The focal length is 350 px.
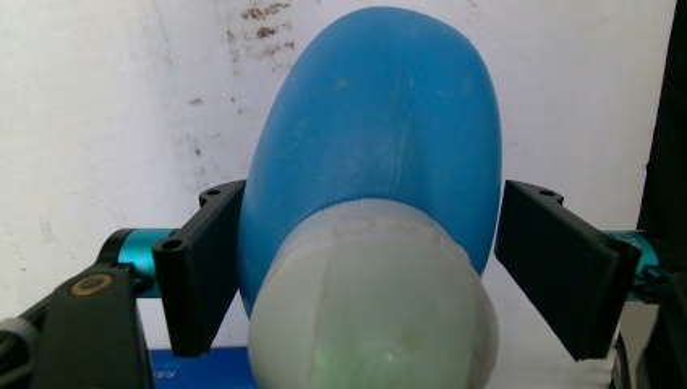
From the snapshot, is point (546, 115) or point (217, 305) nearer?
point (217, 305)

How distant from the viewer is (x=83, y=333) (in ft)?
0.18

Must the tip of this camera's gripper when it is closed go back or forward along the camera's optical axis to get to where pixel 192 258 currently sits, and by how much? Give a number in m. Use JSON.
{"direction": "back", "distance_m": 0.043}

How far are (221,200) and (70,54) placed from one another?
8.01 inches

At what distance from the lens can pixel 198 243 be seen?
0.240 ft

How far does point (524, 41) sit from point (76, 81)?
27.6cm

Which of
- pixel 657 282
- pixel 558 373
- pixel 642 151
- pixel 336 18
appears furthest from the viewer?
pixel 558 373

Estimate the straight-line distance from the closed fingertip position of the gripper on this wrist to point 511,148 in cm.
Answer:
15.6

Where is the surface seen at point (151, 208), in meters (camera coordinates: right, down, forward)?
(-0.133, 0.009, 0.242)

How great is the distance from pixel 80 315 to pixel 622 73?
282 millimetres

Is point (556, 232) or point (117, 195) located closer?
point (556, 232)

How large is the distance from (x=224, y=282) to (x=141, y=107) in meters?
0.19

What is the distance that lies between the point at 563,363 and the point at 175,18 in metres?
0.37

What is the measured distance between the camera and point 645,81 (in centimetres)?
21.6

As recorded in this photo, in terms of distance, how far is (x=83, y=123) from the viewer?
0.23 metres

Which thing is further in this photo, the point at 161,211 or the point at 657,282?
the point at 161,211

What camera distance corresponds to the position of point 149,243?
78mm

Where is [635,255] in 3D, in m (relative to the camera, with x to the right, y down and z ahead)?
(0.056, 0.012, 0.067)

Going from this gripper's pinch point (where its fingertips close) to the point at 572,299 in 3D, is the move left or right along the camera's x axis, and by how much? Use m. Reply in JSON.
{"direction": "right", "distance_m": 0.040}

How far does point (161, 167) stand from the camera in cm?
23.4

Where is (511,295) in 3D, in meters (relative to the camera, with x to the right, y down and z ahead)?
(0.124, 0.075, 0.259)

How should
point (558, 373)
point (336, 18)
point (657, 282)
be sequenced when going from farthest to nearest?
point (558, 373) > point (336, 18) > point (657, 282)

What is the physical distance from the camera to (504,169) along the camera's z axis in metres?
0.23

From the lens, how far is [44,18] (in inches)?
8.18

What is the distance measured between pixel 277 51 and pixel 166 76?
7.2 centimetres

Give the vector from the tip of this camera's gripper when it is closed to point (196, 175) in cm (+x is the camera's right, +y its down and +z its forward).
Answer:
(-10.8, -2.0, 12.1)

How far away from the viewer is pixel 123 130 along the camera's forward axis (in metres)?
0.23
